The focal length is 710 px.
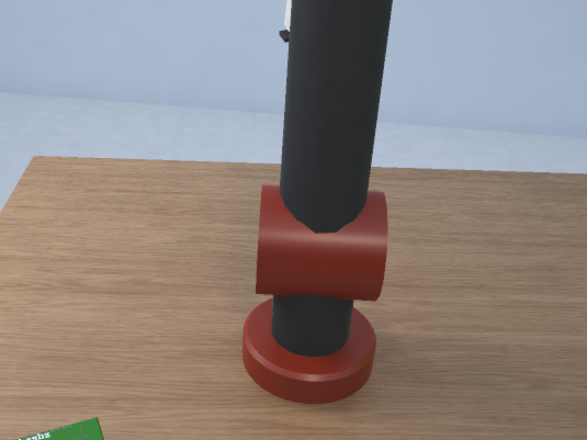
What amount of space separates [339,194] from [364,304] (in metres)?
0.239

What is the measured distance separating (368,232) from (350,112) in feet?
0.335

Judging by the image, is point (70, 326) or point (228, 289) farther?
point (228, 289)

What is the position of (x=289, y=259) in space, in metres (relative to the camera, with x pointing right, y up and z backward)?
(-0.004, -0.031, -0.567)

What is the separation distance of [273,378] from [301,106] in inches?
9.55

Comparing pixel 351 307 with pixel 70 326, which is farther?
pixel 70 326

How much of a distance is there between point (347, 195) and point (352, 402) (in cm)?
19.9

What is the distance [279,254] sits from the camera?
56.5 centimetres

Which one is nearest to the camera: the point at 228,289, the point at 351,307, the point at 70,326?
the point at 351,307

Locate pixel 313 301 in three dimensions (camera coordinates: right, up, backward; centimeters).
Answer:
(1.6, -6.8, -60.0)

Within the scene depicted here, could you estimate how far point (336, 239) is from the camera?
0.566m

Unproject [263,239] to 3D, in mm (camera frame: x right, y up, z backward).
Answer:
(-24, -16, -564)

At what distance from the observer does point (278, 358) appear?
62.8cm

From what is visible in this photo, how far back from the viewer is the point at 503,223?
0.922m

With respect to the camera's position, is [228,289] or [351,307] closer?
[351,307]

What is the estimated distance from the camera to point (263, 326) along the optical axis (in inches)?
26.10

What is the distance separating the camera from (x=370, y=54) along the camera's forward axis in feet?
1.649

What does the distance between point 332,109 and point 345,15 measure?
0.067 m

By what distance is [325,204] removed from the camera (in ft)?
1.816

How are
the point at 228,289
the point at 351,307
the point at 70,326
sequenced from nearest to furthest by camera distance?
1. the point at 351,307
2. the point at 70,326
3. the point at 228,289

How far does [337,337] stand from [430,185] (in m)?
0.422

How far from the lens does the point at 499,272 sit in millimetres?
827

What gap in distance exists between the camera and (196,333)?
2.299 ft
